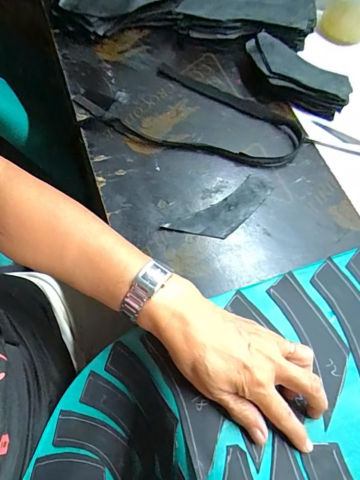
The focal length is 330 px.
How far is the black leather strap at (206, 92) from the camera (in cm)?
42.0
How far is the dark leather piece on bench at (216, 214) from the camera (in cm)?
37.3
